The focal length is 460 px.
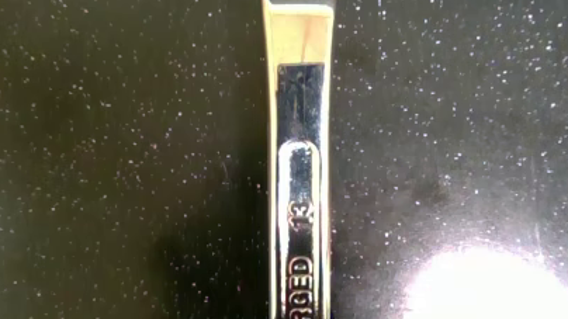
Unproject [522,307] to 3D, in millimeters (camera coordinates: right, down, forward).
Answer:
(55, 34, 101)

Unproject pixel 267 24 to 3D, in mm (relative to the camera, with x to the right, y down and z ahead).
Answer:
(-3, -29, 102)

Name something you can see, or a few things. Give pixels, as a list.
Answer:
- silver wrench [300,184]

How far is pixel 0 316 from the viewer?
10.2cm

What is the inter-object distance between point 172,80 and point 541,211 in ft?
0.293

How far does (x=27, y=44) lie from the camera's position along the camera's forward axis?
106mm

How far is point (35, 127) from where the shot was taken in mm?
104

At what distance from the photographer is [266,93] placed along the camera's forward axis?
10.5 centimetres

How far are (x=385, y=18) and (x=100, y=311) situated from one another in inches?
3.66

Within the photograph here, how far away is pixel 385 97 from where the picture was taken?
0.342ft

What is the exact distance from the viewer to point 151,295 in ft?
0.334

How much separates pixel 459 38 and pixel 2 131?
106mm

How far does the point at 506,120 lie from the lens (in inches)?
4.09

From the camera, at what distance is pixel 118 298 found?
0.102 meters

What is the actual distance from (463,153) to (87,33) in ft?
0.295
